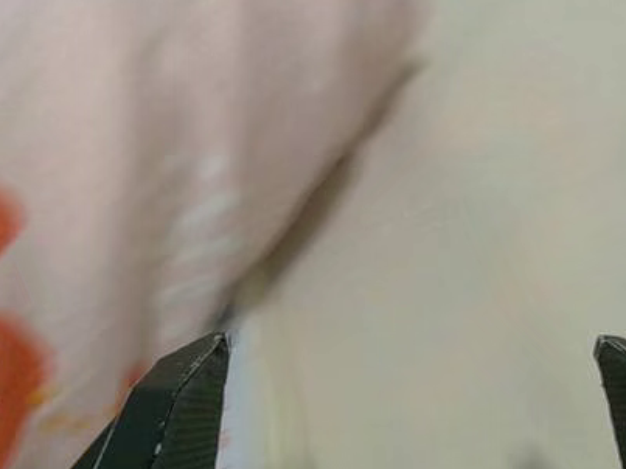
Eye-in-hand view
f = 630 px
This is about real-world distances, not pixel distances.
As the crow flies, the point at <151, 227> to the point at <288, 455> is 0.094 meters.
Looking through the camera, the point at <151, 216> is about 0.178 meters away.
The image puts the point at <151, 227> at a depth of 0.178 meters.
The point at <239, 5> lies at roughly 0.203 meters from the camera.
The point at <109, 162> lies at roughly 0.171 meters from the camera.
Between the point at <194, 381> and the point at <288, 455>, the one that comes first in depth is the point at <194, 381>.
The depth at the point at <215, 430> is 0.100 meters.
